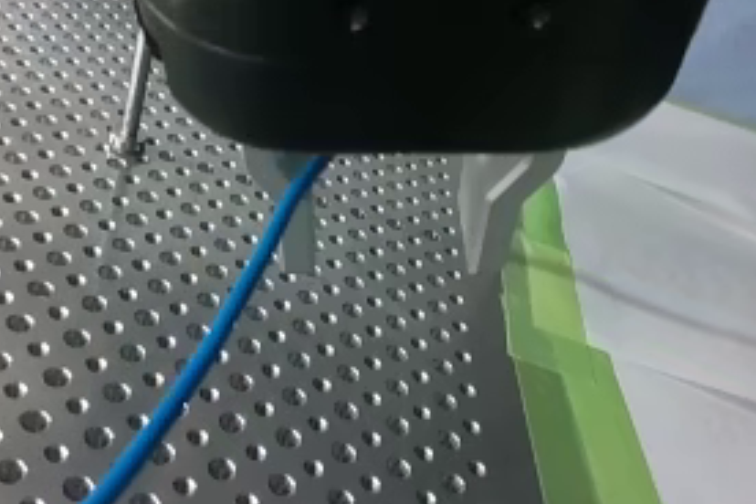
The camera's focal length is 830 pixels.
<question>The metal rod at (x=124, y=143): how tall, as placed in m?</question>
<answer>0.052 m</answer>
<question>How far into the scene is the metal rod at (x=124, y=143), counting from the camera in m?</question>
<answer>0.402 m</answer>
